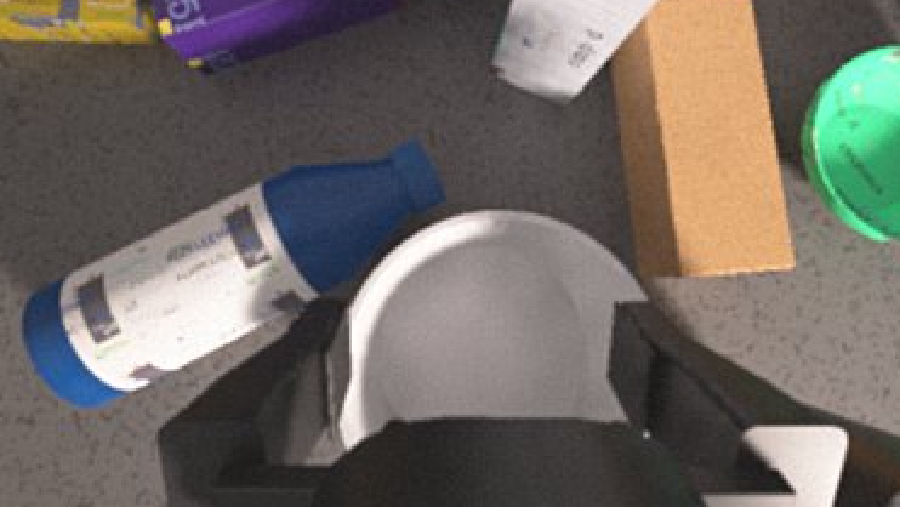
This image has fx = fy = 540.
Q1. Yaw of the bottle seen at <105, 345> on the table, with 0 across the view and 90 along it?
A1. 27°.

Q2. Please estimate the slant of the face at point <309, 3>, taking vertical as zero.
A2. 1°.

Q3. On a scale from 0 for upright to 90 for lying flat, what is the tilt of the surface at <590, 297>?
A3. 7°.

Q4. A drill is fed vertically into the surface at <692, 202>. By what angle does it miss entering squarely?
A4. 0°.

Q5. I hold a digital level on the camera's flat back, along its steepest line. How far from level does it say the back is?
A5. 3°.

